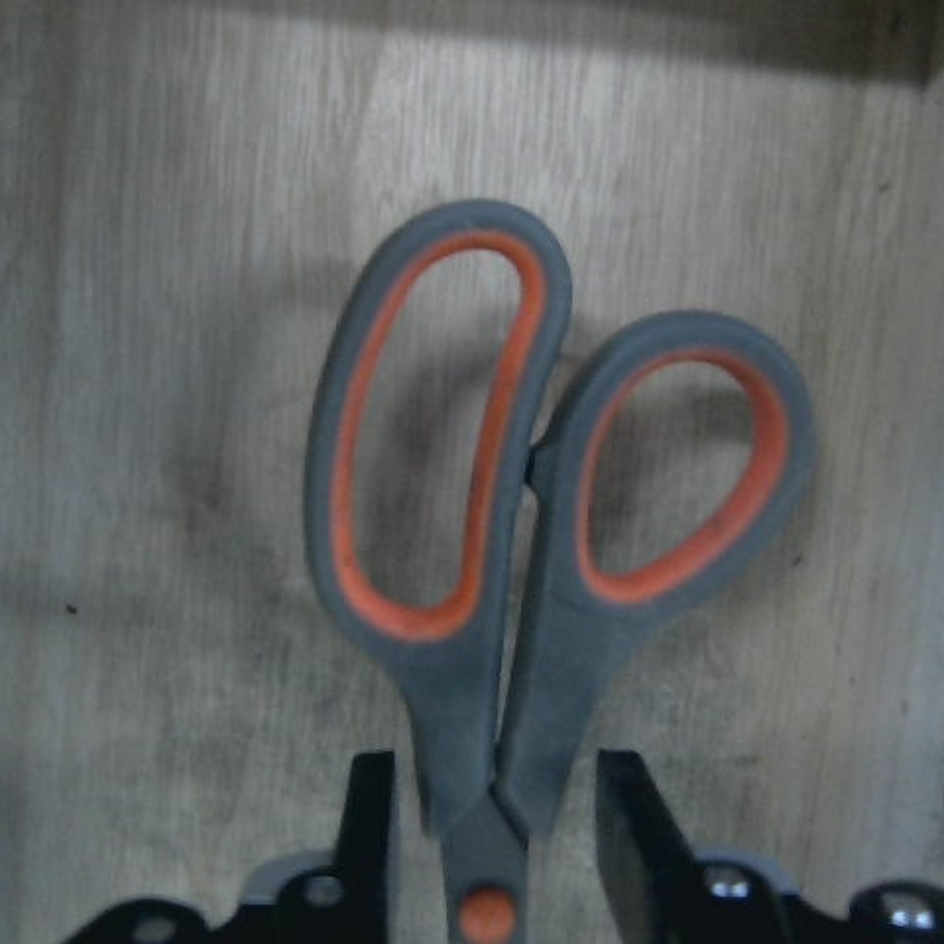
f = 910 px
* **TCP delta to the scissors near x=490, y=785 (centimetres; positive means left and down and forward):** +0.0, -0.1, +0.5
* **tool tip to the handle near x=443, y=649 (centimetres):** 3.3
